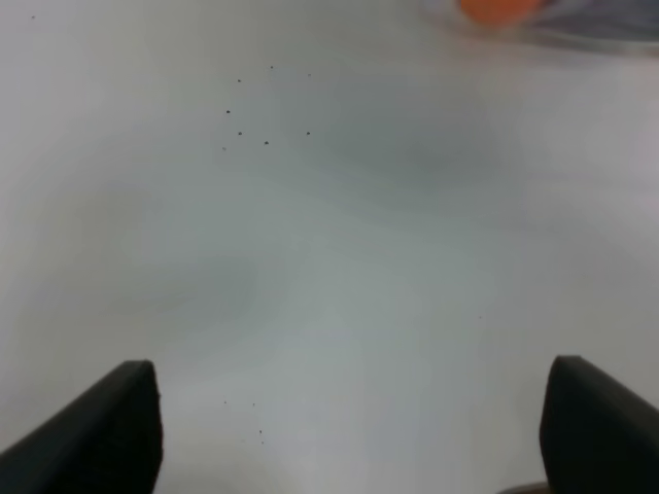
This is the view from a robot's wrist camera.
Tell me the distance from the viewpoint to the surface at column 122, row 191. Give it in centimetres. ~42.5cm
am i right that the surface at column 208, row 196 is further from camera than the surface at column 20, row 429 yes
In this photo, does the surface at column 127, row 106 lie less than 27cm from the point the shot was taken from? no
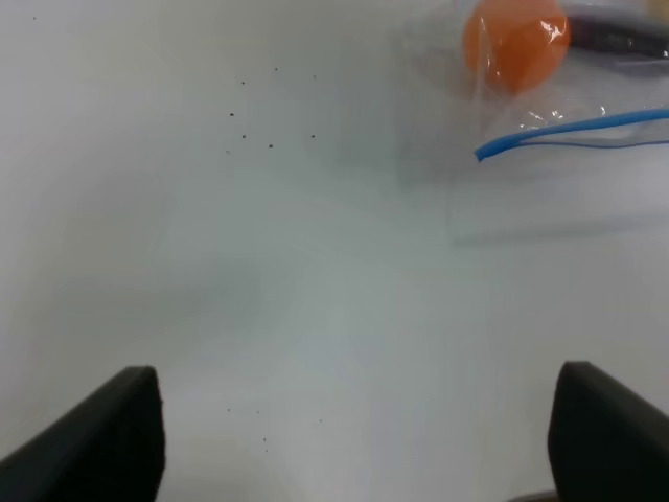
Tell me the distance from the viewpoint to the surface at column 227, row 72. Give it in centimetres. ~47.1cm
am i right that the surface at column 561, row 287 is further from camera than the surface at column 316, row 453 yes
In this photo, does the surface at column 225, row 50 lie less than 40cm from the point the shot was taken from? no
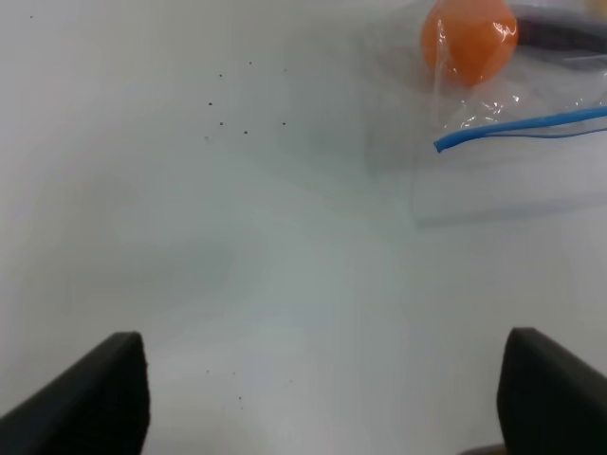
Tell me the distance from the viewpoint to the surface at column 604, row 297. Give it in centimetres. ~36.8cm
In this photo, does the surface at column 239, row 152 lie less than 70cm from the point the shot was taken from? yes
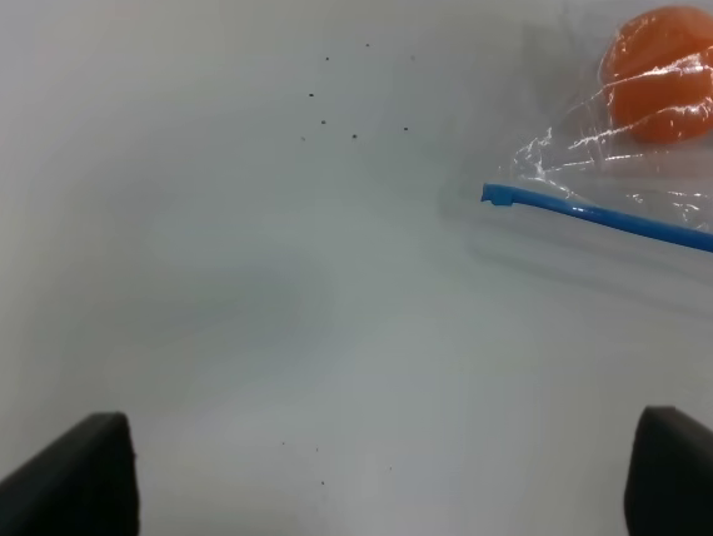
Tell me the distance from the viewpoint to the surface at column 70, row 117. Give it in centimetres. ~45.4cm
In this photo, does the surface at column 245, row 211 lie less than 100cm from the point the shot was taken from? yes
